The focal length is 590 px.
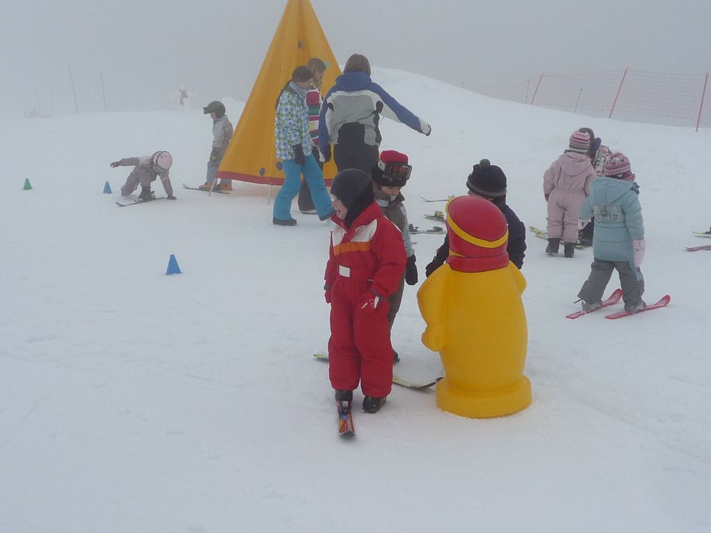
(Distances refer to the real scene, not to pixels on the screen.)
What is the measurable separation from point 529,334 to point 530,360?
0.52 m

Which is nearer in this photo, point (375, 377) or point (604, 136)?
point (375, 377)

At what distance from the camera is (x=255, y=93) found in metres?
9.12

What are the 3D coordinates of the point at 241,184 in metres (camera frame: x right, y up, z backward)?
(-2.09, 1.50, -10.77)

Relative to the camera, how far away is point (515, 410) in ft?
10.5

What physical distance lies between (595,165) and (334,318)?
204 inches

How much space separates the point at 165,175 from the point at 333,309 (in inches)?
261

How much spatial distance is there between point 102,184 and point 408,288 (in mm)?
7193

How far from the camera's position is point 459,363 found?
10.4 ft

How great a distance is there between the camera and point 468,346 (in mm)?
3133

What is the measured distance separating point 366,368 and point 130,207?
21.4ft

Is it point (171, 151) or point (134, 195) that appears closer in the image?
point (134, 195)

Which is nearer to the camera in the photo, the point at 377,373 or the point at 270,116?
the point at 377,373

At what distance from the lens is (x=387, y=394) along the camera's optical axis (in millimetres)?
3219

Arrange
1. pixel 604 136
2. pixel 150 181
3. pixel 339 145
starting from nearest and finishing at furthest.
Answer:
1. pixel 339 145
2. pixel 150 181
3. pixel 604 136

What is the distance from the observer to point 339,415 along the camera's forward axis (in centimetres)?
308

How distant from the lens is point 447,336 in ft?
10.4

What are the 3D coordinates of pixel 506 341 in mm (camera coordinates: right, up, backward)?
(807, -399, -3137)

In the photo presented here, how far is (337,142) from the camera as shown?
6.60 m

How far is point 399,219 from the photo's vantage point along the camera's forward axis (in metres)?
3.60

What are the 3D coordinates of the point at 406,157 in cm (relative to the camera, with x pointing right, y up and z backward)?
(30, 66, -352)

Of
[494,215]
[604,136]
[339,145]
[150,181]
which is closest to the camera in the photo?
[494,215]

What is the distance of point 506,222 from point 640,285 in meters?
2.17
